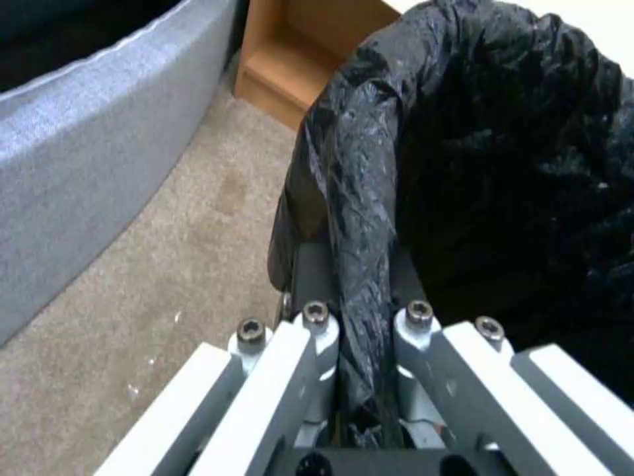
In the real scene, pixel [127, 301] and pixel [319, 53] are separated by 698 millimeters, point to point.
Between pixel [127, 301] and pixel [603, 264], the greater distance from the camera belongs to pixel [127, 301].
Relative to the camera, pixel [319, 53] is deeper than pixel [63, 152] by 590 millimeters.
